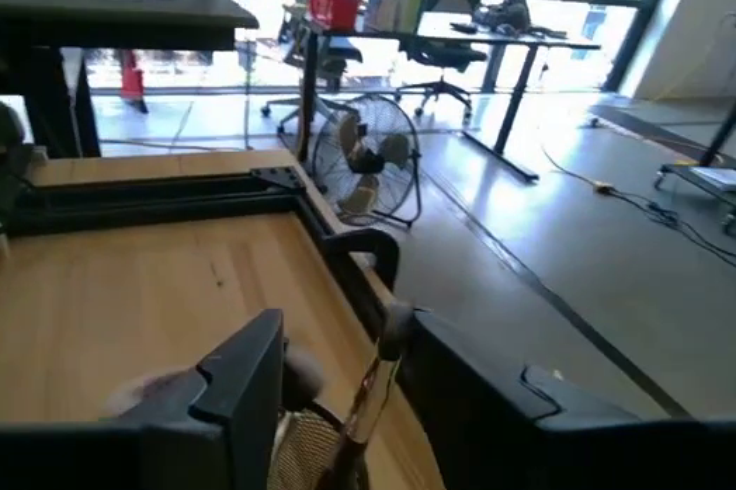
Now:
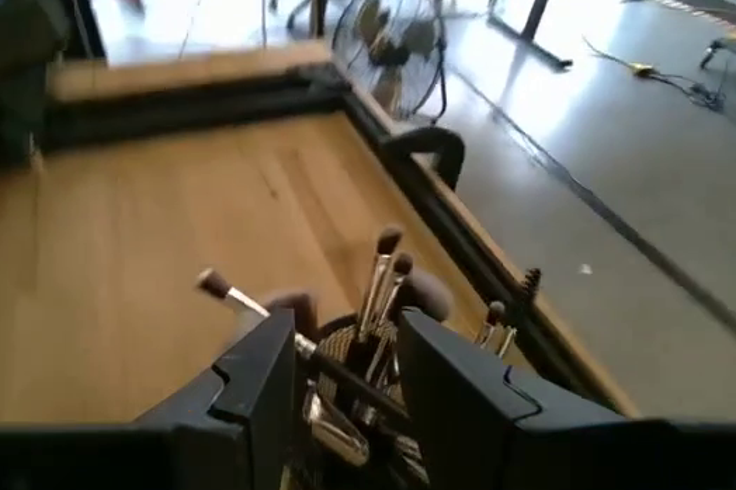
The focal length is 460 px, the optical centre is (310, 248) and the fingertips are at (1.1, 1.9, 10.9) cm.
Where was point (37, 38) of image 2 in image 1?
out of view
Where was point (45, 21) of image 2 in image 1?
[11, 122]
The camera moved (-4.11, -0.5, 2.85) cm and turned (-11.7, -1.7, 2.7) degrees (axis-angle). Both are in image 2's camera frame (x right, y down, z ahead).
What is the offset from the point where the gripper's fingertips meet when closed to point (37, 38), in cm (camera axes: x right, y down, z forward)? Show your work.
Same point in image 1: out of view, so can't triangulate
Estimated depth ≈ 18.3 cm
Right of the camera ≈ -11.0 cm
Down from the camera ≈ -8.5 cm
Offset = (right, down, depth) - fingertips = (-11.0, -8.5, 18.3) - (1.1, 1.9, 10.9) = (-12.1, -10.4, 7.4) cm
Would the fingertips close on that exact spot? no
